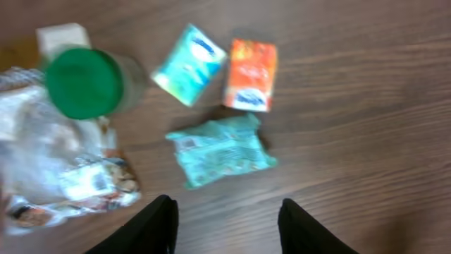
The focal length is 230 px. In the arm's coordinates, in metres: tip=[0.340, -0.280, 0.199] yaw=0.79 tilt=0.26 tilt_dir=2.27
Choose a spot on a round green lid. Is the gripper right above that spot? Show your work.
Round green lid: pixel (83, 77)
Going straight down, the gripper lands at: (222, 126)
Gap right in the picture ~ -0.121 m
Gap up in the picture ~ 0.054 m
Picture right, in the arm's axes = (cos(yaw), sin(yaw)) = (cos(0.79), sin(0.79)) = (0.704, 0.710)
Picture up, in the arm's axes = (-sin(yaw), cos(yaw)) = (-0.710, 0.704)
Move = gap right * picture right + gap up * picture up = -0.121 * (0.704, 0.710) + 0.054 * (-0.710, 0.704) = (-0.124, -0.048) m
Goal = tip + move = (0.340, -0.280) + (-0.124, -0.048) = (0.216, -0.328) m
Distance to move = sqrt((-0.124)**2 + (-0.048)**2) = 0.133 m
Lined up (within 0.02 m)? 0.133 >= 0.02, so no
